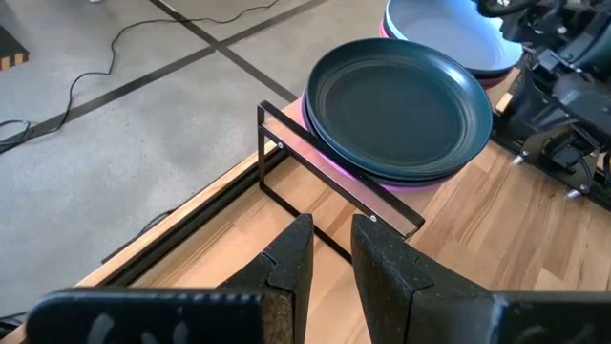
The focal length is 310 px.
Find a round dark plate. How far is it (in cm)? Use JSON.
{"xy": [399, 110], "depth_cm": 34.6}
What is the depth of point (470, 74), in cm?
35.5
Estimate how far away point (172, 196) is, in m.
1.389
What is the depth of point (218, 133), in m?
1.638
